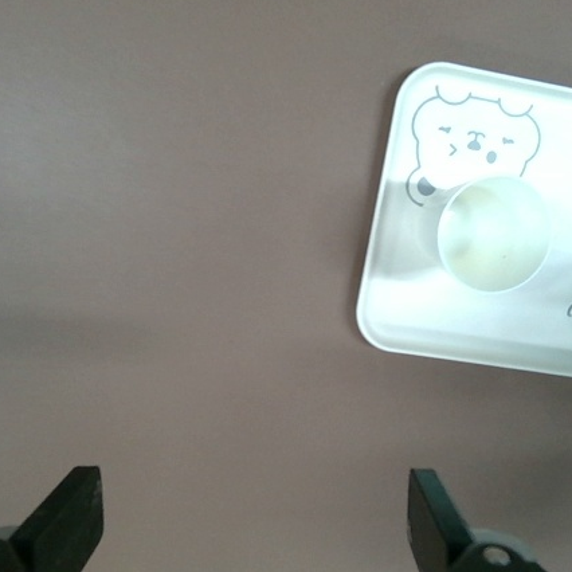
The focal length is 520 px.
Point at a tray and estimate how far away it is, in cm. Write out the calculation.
Position in the image: (391, 309)
Opposite edges: (529, 370), (569, 89)
Size in pixels = √((569 - 529)² + (370 - 89)²) = 284 px
True size ≈ 22.4 cm
Distance = focal length · true size / size in pixels = 520 · 22.4 / 284 = 41.0 cm
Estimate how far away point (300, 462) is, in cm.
44.1
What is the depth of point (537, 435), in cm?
45.1
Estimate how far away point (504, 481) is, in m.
0.457
